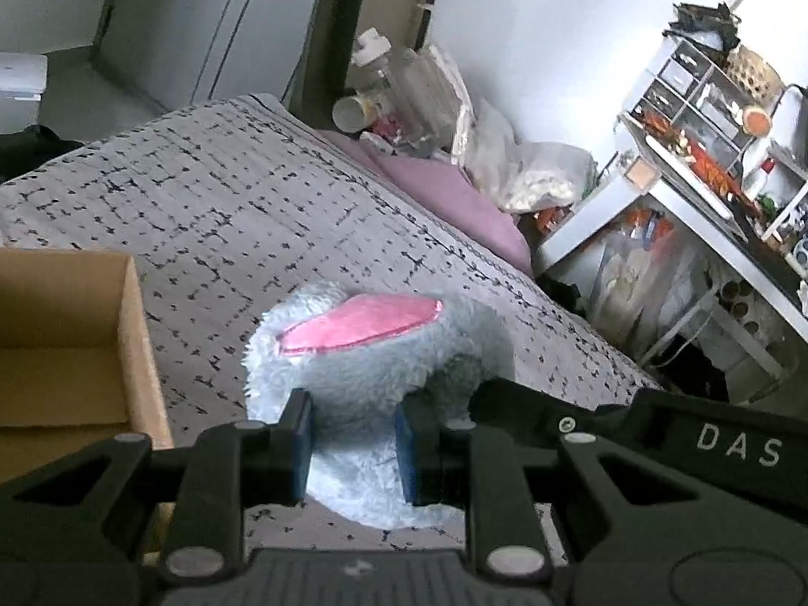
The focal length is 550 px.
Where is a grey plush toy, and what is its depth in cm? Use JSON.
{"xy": [384, 362], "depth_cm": 14.0}
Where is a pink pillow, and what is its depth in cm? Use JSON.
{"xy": [451, 200], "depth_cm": 77.5}
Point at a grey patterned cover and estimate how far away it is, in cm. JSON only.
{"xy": [230, 207], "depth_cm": 55.2}
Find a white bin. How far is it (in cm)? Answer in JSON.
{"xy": [2, 97], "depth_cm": 103.0}
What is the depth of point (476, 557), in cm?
6.0
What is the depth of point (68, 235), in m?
0.428
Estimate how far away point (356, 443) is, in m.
0.139
